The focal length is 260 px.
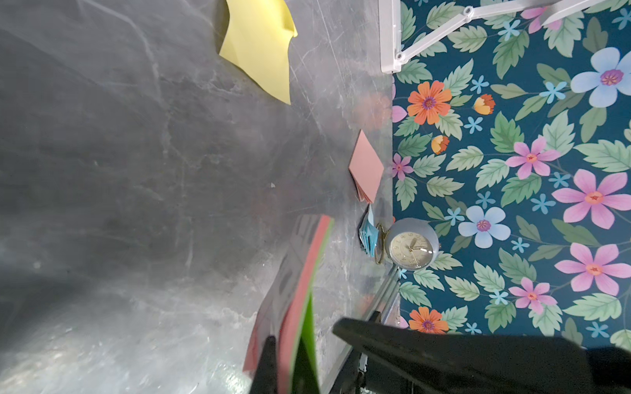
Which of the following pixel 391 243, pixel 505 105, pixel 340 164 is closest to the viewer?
pixel 340 164

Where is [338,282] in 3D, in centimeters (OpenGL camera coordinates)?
(2.8, -10.5, -34.1)

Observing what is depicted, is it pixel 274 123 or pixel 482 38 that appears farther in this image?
pixel 482 38

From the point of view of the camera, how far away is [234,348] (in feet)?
0.570

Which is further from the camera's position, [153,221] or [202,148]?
[202,148]

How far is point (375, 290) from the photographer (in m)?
0.497

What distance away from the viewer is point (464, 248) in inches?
24.84

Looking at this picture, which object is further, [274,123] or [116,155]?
[274,123]

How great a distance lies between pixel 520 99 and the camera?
548 mm

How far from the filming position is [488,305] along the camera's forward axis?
0.626 metres

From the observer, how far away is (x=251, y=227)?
0.617 ft

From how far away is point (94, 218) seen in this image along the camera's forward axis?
0.100m

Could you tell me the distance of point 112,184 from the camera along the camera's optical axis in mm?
106

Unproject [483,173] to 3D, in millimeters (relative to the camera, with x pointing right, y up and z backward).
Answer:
(352, 47, -592)

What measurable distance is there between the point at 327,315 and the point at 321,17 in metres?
0.315

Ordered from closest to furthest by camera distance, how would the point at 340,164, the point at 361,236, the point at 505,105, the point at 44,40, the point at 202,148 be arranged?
the point at 44,40 < the point at 202,148 < the point at 340,164 < the point at 361,236 < the point at 505,105

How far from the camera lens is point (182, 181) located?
0.450 feet

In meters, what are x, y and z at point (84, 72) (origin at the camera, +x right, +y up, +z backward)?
(-0.094, 0.048, -0.097)

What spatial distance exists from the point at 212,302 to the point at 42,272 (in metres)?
0.087

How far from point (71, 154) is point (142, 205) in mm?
34

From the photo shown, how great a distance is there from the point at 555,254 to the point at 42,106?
750 millimetres

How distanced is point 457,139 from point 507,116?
0.090m

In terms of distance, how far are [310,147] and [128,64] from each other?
17.4cm
